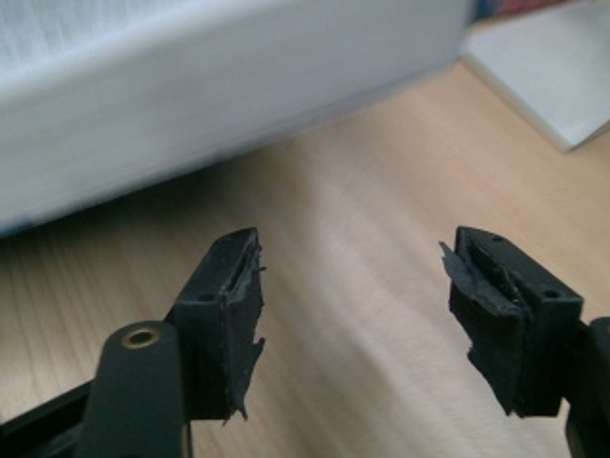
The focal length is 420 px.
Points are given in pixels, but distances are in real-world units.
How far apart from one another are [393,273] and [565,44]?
0.186 meters

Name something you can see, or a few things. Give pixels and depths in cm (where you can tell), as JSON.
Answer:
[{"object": "bookend", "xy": [586, 77], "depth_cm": 21.3}, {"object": "page block", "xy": [155, 94]}]

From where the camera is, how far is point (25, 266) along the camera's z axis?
0.133 m

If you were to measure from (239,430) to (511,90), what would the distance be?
0.193m

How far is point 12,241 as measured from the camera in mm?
136

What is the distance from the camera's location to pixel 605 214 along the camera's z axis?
0.169m

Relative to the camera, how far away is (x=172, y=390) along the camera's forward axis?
5.5cm

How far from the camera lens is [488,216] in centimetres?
16.3

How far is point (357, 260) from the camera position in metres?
0.146

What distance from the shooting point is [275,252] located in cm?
14.4

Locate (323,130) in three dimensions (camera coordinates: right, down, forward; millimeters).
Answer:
(8, -42, 176)

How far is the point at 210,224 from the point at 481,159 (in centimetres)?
11.8

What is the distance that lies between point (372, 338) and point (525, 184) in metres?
0.100

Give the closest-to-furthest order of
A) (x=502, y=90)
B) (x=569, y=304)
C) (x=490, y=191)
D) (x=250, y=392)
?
(x=569, y=304)
(x=250, y=392)
(x=490, y=191)
(x=502, y=90)

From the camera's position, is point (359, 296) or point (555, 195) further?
point (555, 195)

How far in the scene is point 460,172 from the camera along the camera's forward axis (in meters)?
0.172

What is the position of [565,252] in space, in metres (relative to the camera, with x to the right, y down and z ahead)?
(0.102, 0.009, 0.158)

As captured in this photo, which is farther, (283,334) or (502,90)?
(502,90)
